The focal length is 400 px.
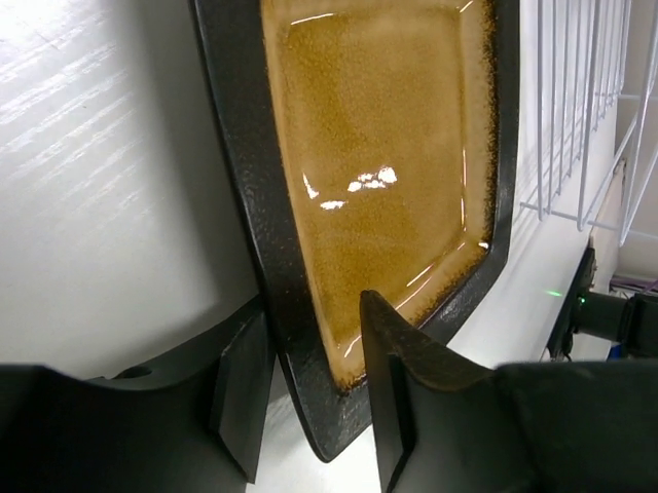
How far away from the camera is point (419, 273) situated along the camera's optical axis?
0.205 metres

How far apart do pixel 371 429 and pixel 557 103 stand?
12.67 inches

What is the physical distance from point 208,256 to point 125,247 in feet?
0.079

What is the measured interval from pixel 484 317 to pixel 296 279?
0.237 metres

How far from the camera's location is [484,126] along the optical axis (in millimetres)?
214

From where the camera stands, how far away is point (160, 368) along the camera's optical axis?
0.251 ft

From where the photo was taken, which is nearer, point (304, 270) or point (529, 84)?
point (304, 270)

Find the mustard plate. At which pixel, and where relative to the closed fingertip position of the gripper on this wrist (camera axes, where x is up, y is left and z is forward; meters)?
(380,123), offset (0.067, -0.025, 0.010)

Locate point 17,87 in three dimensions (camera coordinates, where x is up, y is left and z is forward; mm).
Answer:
(33, 63, 79)

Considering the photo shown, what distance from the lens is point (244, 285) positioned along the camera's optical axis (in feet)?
0.431

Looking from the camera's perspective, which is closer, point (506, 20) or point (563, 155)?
point (506, 20)

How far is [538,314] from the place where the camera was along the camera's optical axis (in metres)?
0.448

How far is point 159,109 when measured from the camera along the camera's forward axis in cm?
10.1

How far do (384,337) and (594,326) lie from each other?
0.572 m

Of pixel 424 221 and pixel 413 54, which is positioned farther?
pixel 424 221

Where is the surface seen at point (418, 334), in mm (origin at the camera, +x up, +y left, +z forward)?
(-20, -21, 98)

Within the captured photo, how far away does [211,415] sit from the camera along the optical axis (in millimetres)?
74

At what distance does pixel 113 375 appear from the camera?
10.4cm
